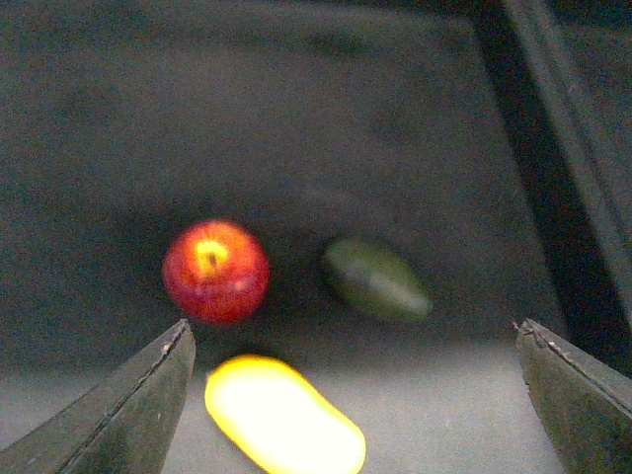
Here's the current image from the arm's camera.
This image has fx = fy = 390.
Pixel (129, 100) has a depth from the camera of 433 mm.
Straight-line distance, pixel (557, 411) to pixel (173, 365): 84 mm.
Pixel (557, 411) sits 84 mm from the camera.
